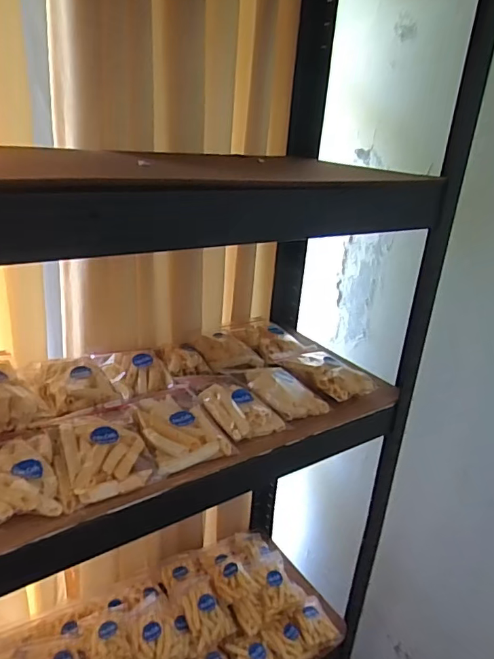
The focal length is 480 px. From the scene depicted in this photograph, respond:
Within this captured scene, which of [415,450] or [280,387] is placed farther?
[415,450]

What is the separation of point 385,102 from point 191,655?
0.948m

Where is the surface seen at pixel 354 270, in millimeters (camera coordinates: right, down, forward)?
(206, -112, 928)

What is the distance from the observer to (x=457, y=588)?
0.890 m

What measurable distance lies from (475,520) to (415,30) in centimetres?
79.1

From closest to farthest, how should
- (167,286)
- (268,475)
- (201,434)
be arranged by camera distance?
(201,434)
(167,286)
(268,475)

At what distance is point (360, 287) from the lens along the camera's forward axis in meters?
0.921

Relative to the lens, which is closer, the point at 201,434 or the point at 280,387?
the point at 201,434

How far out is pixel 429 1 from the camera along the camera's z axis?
704mm

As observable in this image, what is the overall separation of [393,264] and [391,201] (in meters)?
0.302

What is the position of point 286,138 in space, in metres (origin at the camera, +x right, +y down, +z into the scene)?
(0.064, -0.305, 0.777)

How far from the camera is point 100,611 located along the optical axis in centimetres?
82.1

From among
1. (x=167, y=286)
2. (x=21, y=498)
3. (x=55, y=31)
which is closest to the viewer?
(x=21, y=498)

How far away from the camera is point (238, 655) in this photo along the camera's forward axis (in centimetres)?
81.1

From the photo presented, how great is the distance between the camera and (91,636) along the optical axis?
2.509ft

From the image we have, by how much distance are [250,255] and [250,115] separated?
0.226m

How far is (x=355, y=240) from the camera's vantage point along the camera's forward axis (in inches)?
36.01

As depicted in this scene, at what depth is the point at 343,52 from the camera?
2.723ft

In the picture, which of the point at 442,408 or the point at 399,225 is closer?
the point at 399,225

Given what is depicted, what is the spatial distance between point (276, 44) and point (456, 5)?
252mm

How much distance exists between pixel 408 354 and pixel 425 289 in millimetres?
96

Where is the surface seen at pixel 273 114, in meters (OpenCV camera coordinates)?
(0.041, -0.336, 0.758)

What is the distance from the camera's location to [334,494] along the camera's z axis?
43.10 inches
